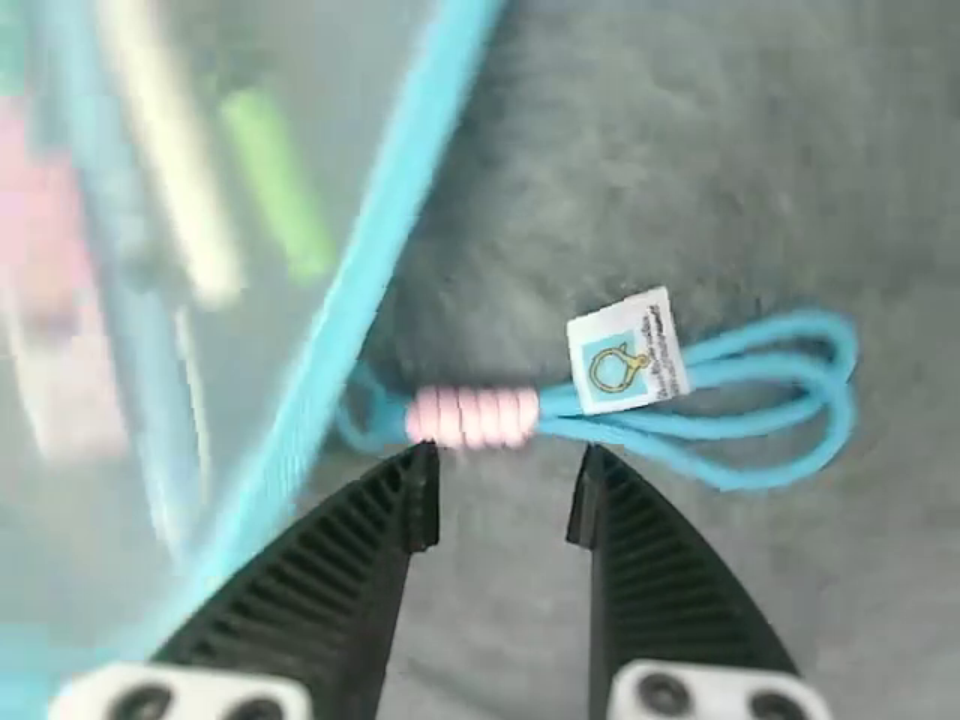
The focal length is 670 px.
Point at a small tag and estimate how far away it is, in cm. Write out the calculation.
Pixel: (624, 348)
Endpoints: (571, 365), (676, 340)
Size in the image = sqrt((676 - 571)^2 + (365 - 340)^2) = 108 px
Real size: about 3.0 cm
Depth = focal length * real size / size in the image = 670 * 3.0 / 108 = 18.6 cm
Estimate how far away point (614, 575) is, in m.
0.10
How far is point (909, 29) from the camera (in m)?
0.17
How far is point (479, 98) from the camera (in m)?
0.18
